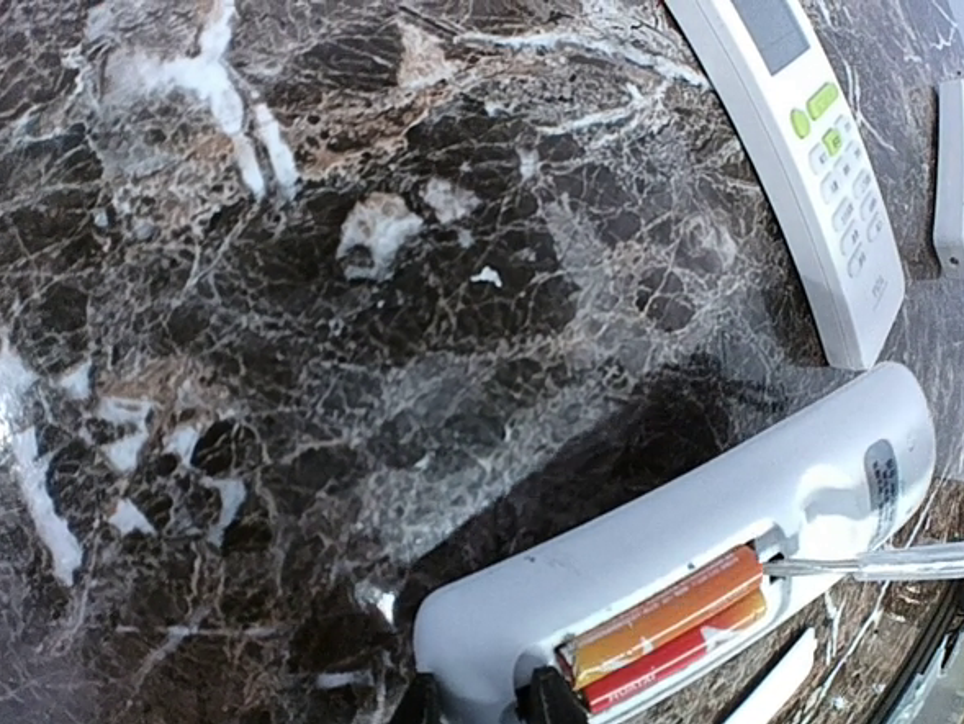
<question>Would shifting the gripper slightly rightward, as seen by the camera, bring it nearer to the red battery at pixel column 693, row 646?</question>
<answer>Yes.</answer>
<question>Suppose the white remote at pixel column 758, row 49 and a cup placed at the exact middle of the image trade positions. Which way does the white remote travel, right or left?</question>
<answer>Left.</answer>
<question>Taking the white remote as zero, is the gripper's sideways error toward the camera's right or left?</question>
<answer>Left.</answer>
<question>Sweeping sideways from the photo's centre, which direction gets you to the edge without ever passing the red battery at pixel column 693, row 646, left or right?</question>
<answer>Left.</answer>
